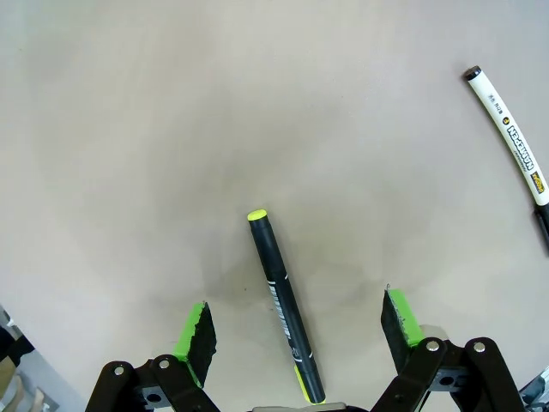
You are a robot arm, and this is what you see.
What depth does the camera see the surface at 34,282 at? In millimetres, please.
Answer:
174
Looking at this photo, what's the depth of the surface at 197,299? In millimetres, please.
Answer:
165
Between the surface at 458,116 and the surface at 90,191, which is nearer the lens?
Answer:
surface at 458,116
Between the surface at 413,377 and the pen at pixel 274,275, how much farther out is the latter? In millimetres, please.
Answer:
69
Report the depth value at the surface at 53,174. In millimetres, please.
Answer:
151
From the camera, how far is the surface at 250,399? In millimetres, please.
Answer:
185
